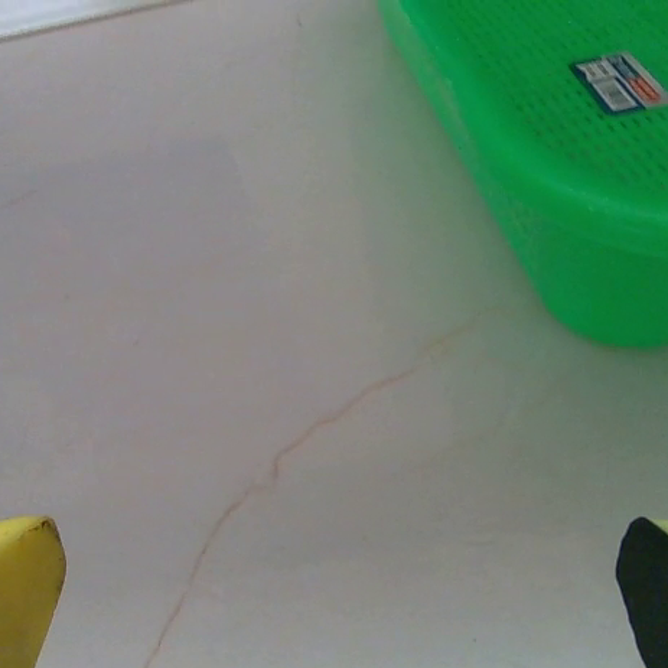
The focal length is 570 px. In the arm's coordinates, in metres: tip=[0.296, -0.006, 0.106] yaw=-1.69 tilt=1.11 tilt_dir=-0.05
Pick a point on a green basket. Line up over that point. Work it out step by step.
Green basket: at (649, 220)
Where the gripper would land: (387, 643)
Gap right in the picture ~ 0.071 m
Gap up in the picture ~ 0.072 m
Picture right, in the arm's axes = (cos(yaw), sin(yaw)) = (cos(-1.69), sin(-1.69)) = (-0.119, -0.993)
Picture up, in the arm's axes = (-sin(yaw), cos(yaw)) = (0.993, -0.119)
Move = gap right * picture right + gap up * picture up = 0.071 * (-0.119, -0.993) + 0.072 * (0.993, -0.119) = (0.063, -0.079) m
New position = tip + move = (0.296, -0.006) + (0.063, -0.079) = (0.359, -0.085) m
Distance to move = sqrt(0.063**2 + (-0.079)**2) = 0.101 m
Lined up before the move (within 0.02 m)? 0.101 >= 0.02, so no
